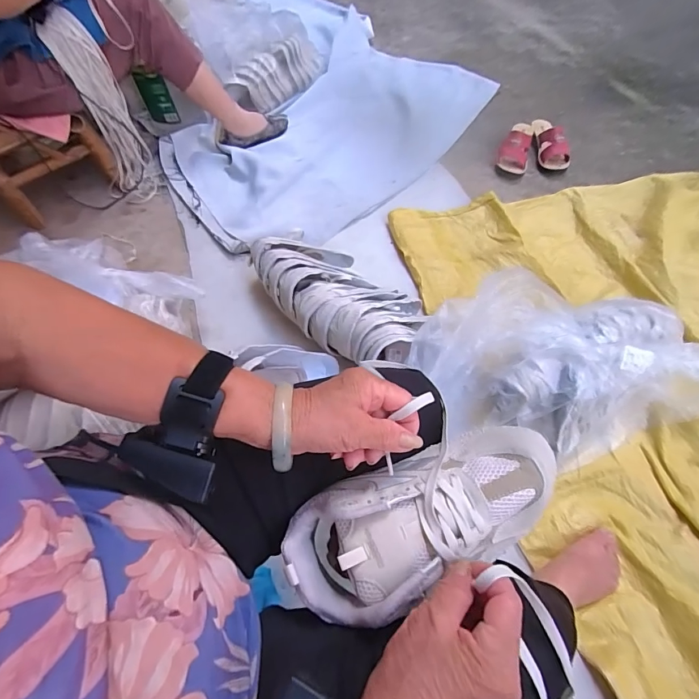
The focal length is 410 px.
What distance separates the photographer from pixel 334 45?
4.709ft

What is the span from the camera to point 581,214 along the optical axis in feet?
3.545

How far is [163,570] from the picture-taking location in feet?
0.870

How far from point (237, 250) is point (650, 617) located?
1.088m

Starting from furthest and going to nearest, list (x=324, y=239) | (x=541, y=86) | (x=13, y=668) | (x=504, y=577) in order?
1. (x=541, y=86)
2. (x=324, y=239)
3. (x=504, y=577)
4. (x=13, y=668)

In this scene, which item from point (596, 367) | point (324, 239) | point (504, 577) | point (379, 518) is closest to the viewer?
point (504, 577)

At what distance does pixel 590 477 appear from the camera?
0.727 m

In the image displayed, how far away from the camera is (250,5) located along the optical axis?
136.4 centimetres

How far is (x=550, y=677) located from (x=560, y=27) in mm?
2147

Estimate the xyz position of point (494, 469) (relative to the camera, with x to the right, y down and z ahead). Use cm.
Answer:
(12.1, 9.9, 33.9)

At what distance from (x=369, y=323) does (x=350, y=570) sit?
19.75 inches

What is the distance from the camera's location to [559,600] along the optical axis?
521mm

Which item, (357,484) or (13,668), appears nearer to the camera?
(13,668)

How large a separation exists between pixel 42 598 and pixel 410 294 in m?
0.809

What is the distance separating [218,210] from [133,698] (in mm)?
1090

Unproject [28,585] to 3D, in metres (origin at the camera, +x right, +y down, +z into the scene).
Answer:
(-0.138, 0.101, 0.175)

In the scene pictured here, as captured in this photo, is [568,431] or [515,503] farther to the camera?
[568,431]

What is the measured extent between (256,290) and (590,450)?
0.780 metres

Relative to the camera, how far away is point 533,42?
65.57 inches

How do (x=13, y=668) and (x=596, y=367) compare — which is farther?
(x=596, y=367)

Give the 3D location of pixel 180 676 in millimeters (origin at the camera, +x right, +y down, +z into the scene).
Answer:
(-98, 189, 236)

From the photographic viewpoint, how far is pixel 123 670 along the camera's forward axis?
0.221 meters

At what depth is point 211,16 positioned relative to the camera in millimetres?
1370
